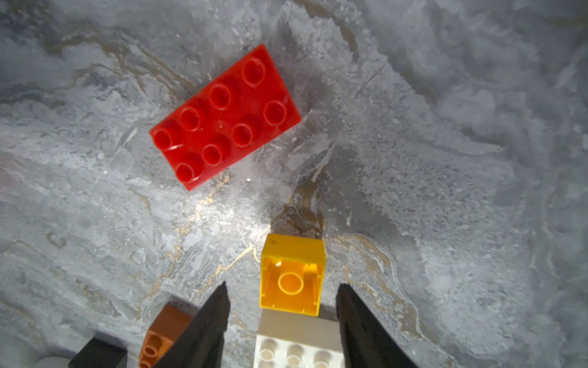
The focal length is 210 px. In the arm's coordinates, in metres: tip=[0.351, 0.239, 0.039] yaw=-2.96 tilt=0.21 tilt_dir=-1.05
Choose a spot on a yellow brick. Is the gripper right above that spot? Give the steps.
Yellow brick: at (291, 255)
Going straight down, the gripper lands at: (288, 278)
Gap right in the image ~ 0.002 m
Gap up in the image ~ 0.014 m
Image right, in the arm's axes = (cos(yaw), sin(yaw)) = (cos(-2.96), sin(-2.96)) = (-0.984, -0.181)
Image up, in the arm's axes = (-sin(yaw), cos(yaw)) = (0.181, -0.984)
Move = gap right * image right + gap up * image up = 0.002 * (-0.984, -0.181) + 0.014 * (0.181, -0.984) = (0.001, -0.014) m
Goal = tip + move = (0.351, 0.239) + (0.001, -0.014) = (0.352, 0.225) m
Distance to move = sqrt(0.001**2 + (-0.014)**2) = 0.014 m
Lined up (within 0.02 m)? 0.014 < 0.02, so yes
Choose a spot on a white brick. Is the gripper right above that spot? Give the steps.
White brick: at (299, 341)
Going straight down, the gripper lands at: (288, 278)
Gap right in the image ~ 0.006 m
Gap up in the image ~ -0.044 m
Image right, in the arm's axes = (cos(yaw), sin(yaw)) = (cos(-2.96), sin(-2.96)) = (-0.984, -0.181)
Image up, in the arm's axes = (-sin(yaw), cos(yaw)) = (0.181, -0.984)
Move = gap right * image right + gap up * image up = 0.006 * (-0.984, -0.181) + (-0.044) * (0.181, -0.984) = (-0.014, 0.042) m
Goal = tip + move = (0.351, 0.239) + (-0.014, 0.042) = (0.337, 0.281) m
Distance to move = sqrt((-0.014)**2 + 0.042**2) = 0.044 m
Lined up (within 0.02 m)? 0.044 >= 0.02, so no
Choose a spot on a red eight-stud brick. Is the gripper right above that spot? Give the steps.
Red eight-stud brick: at (224, 117)
Going straight down, the gripper lands at: (288, 278)
Gap right in the image ~ -0.027 m
Gap up in the image ~ 0.075 m
Image right, in the arm's axes = (cos(yaw), sin(yaw)) = (cos(-2.96), sin(-2.96)) = (-0.984, -0.181)
Image up, in the arm's axes = (-sin(yaw), cos(yaw)) = (0.181, -0.984)
Move = gap right * image right + gap up * image up = -0.027 * (-0.984, -0.181) + 0.075 * (0.181, -0.984) = (0.040, -0.069) m
Goal = tip + move = (0.351, 0.239) + (0.040, -0.069) = (0.391, 0.170) m
Distance to move = sqrt(0.040**2 + (-0.069)**2) = 0.080 m
Lined up (within 0.02 m)? 0.080 >= 0.02, so no
